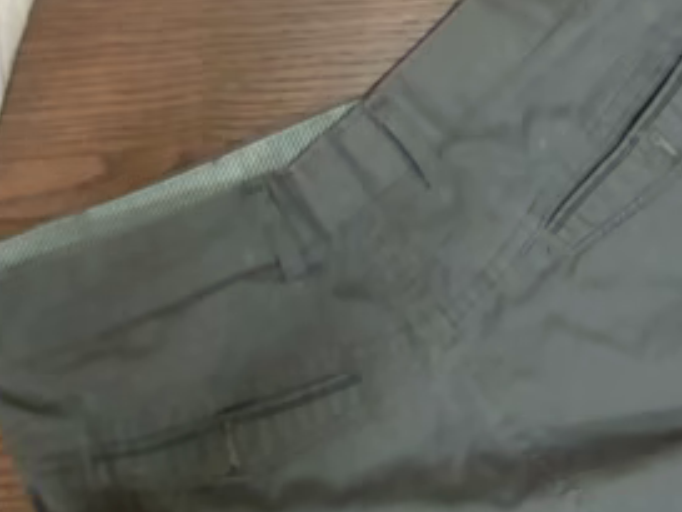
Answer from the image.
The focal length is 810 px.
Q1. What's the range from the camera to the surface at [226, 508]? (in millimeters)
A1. The surface at [226, 508] sits about 387 mm away.

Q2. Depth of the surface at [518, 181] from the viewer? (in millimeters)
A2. About 382 mm from the camera.

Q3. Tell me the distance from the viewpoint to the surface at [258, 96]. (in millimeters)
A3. Roughly 378 mm.

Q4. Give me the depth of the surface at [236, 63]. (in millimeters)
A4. Roughly 376 mm from the viewpoint.

